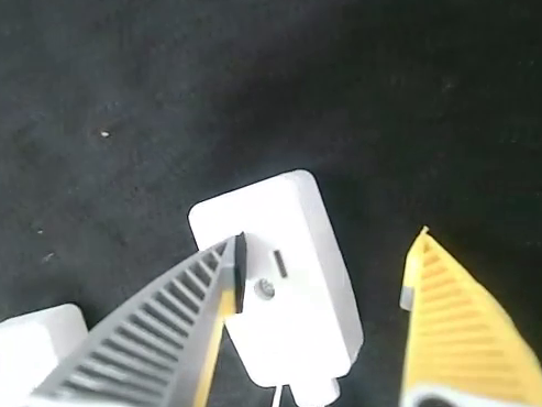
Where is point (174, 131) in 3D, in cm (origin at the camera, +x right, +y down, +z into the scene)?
(-2.7, -2.0, 13.9)

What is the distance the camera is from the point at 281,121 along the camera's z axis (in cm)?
13.3

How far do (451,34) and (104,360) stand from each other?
106 mm

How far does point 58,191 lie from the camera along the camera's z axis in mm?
148

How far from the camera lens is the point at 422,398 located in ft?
0.256

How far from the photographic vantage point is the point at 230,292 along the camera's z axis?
111 mm

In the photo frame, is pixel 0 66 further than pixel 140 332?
Yes

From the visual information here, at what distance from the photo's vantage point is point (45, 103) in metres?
0.144

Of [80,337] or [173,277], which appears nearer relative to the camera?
[173,277]

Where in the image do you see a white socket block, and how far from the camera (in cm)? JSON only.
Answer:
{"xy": [276, 279], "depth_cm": 11.7}

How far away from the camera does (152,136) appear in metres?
0.140

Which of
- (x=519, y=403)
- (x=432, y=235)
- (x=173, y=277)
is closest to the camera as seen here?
(x=519, y=403)

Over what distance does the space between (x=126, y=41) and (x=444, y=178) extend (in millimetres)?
93

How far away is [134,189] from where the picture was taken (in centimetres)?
14.3

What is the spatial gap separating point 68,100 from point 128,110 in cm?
1.8

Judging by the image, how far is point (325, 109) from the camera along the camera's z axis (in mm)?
131

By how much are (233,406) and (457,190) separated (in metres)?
0.088

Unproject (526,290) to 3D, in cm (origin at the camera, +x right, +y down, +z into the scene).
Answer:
(6.5, 2.2, 13.0)
